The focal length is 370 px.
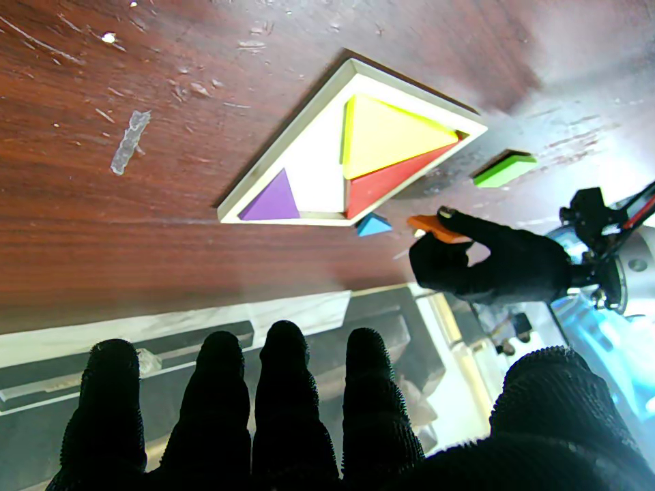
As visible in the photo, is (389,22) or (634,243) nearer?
(389,22)

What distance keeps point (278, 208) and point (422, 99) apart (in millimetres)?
138

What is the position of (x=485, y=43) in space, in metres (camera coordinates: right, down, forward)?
(0.091, -0.118, 0.230)

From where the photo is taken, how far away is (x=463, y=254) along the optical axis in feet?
1.30

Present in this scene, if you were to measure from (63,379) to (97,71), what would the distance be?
1.421ft

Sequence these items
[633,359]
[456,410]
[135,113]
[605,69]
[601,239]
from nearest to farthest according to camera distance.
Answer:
1. [135,113]
2. [605,69]
3. [601,239]
4. [456,410]
5. [633,359]

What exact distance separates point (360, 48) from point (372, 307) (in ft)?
2.62

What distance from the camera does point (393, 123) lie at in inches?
10.21

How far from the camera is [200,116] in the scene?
0.20m

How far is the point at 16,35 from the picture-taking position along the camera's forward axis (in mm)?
125

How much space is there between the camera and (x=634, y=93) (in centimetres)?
37.5

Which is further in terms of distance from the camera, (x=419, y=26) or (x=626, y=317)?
(x=626, y=317)

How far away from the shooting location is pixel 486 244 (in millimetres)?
374

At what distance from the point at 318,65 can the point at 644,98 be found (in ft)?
1.22

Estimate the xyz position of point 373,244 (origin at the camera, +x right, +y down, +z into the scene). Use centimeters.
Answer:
(6.6, -0.1, 56.8)

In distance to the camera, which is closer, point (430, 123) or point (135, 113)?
point (135, 113)

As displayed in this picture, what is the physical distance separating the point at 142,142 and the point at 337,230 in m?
0.28

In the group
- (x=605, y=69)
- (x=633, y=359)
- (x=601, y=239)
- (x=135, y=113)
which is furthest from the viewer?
(x=633, y=359)

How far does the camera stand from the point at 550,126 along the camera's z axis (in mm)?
379

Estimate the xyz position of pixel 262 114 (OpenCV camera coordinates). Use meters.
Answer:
(-0.039, -0.077, 0.215)

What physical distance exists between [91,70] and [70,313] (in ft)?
1.18

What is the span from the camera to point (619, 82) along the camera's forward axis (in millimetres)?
342

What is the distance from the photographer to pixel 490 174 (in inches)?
16.97
